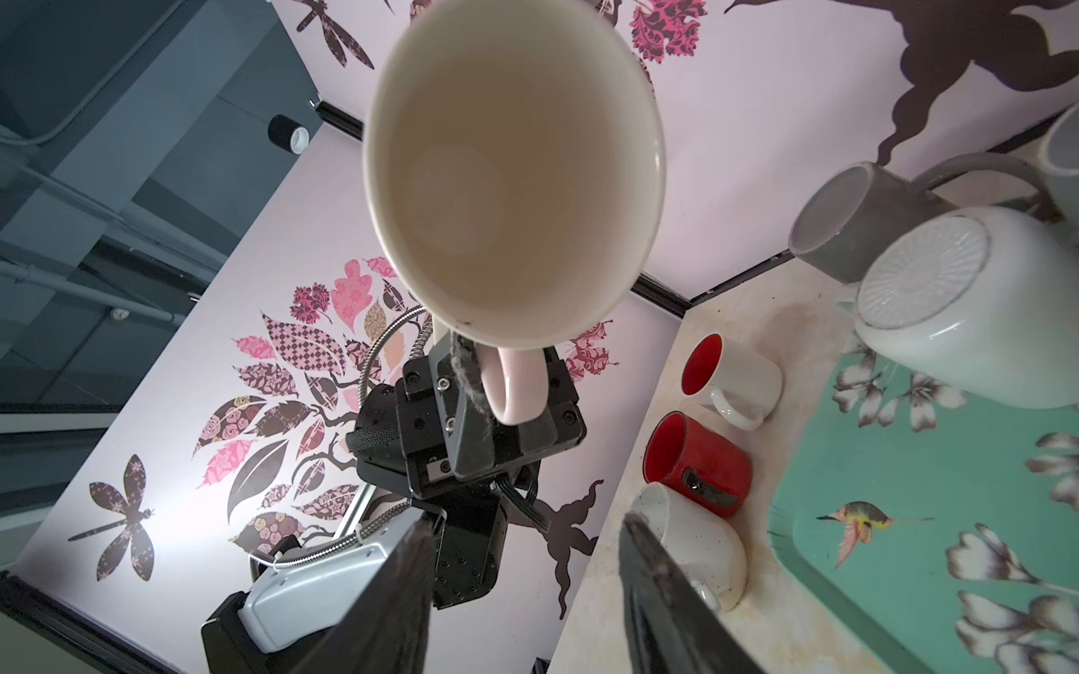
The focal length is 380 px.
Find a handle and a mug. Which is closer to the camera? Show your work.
Handle: at (930, 178), depth ≈ 26.1 cm
Mug: at (732, 380), depth ≈ 42.6 cm
Comparison: 26.1 < 42.6
Closer to the camera: handle
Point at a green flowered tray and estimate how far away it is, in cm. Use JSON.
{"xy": [938, 478], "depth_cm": 25.4}
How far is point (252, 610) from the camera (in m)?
0.321
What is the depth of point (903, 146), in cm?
39.3
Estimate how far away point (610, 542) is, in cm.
66.7
